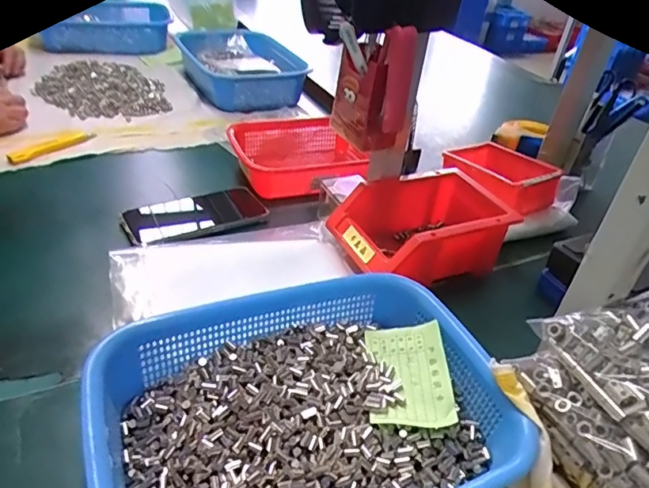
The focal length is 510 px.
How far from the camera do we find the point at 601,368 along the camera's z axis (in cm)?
34.2

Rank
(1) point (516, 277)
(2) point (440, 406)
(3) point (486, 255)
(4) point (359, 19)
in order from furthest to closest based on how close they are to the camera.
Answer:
(1) point (516, 277), (3) point (486, 255), (4) point (359, 19), (2) point (440, 406)

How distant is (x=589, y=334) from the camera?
362 millimetres

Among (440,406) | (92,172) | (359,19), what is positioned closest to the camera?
(440,406)

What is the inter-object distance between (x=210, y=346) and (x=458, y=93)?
1497mm

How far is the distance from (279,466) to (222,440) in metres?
0.04

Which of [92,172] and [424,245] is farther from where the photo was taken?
[92,172]

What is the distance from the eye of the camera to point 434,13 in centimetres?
51.2

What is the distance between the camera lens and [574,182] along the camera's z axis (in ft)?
2.31

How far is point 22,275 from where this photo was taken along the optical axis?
0.58m

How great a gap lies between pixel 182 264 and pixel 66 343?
0.13 m

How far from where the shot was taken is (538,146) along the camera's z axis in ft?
2.65

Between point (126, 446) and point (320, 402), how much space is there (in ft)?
0.47

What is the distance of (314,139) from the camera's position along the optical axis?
890 mm

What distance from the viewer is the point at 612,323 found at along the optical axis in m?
0.37

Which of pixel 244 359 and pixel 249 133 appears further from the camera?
pixel 249 133

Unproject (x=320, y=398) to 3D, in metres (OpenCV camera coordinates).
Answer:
(-0.003, 0.117, 0.389)

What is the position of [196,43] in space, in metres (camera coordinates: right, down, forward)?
(-0.252, -0.394, 1.013)

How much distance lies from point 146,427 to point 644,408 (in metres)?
0.33

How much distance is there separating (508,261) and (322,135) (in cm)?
41.4

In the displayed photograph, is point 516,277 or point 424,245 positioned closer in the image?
point 424,245

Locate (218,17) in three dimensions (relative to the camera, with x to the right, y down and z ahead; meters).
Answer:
(-0.227, -0.482, 1.096)

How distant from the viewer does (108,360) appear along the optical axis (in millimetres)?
370
